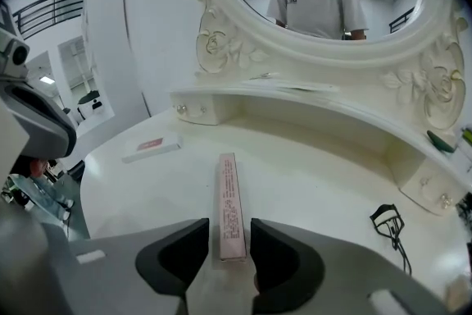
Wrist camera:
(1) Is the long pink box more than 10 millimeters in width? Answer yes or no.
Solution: Yes.
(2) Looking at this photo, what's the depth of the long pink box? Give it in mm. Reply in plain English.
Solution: Approximately 115 millimeters.
